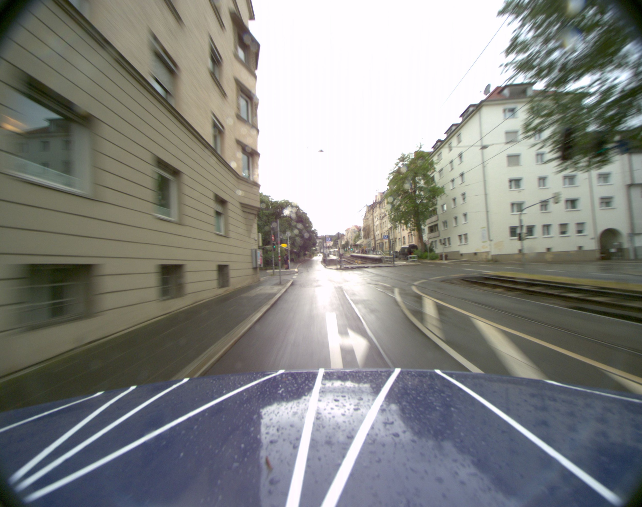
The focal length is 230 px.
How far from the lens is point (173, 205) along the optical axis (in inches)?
258

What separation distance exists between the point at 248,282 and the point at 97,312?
755 cm

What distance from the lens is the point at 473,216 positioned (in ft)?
94.3

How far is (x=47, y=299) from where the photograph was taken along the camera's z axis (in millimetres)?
3405

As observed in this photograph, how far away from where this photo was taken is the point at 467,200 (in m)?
29.8

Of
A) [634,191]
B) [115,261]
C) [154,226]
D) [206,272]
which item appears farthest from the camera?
[634,191]

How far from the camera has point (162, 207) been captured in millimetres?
6720

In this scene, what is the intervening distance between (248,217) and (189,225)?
16.6ft

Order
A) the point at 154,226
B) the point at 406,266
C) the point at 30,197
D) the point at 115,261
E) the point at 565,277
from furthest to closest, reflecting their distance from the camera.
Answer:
the point at 406,266, the point at 565,277, the point at 154,226, the point at 115,261, the point at 30,197

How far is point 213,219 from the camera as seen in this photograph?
8.52 m

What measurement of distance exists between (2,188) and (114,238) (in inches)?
63.7

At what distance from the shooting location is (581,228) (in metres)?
25.3

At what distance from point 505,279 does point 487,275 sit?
3.37ft

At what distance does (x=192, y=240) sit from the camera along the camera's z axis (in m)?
7.02

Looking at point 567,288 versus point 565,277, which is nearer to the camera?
point 567,288

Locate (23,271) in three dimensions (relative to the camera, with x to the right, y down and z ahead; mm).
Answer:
(-4110, 213, 3098)

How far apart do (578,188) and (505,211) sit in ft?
27.6

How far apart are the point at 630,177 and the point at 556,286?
30852mm

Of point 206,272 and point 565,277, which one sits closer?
point 206,272

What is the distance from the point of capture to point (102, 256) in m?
4.20

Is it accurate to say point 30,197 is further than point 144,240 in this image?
No

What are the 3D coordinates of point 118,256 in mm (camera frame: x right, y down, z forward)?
(-4102, 15, 4528)

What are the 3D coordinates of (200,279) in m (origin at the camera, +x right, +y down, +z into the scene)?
(-3.94, 0.75, 7.27)
